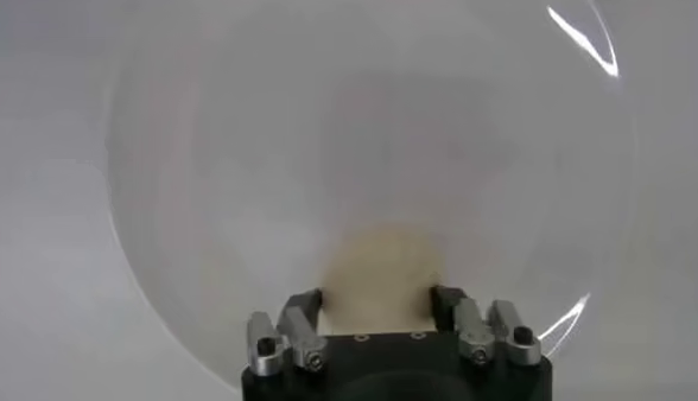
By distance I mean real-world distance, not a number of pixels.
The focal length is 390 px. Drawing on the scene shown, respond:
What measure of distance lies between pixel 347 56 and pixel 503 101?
0.339 feet

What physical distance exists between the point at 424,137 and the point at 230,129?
11.6 cm

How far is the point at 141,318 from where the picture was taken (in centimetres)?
22.7

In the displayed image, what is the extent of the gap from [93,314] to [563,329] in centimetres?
29.4

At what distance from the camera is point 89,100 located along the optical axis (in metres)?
0.224

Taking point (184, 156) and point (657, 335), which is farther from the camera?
point (657, 335)

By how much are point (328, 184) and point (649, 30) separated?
0.251 meters

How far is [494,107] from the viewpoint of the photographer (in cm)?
24.7

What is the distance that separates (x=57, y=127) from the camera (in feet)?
0.726

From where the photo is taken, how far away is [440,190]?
0.243m

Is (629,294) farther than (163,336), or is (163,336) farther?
(629,294)

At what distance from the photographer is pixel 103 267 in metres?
0.224

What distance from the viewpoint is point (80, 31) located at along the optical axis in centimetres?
22.3

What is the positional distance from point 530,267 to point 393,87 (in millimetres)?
146

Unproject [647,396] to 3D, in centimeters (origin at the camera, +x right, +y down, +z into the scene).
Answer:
(21.9, 14.4, 27.6)

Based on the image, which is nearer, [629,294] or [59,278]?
[59,278]

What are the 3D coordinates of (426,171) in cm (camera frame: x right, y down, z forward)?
(4.8, -1.8, 24.2)

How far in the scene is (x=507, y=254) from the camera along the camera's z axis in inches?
9.86

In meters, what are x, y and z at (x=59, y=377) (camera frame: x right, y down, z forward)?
(-0.165, 0.101, 0.221)

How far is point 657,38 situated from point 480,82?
0.142m

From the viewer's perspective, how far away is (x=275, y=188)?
23.2 centimetres
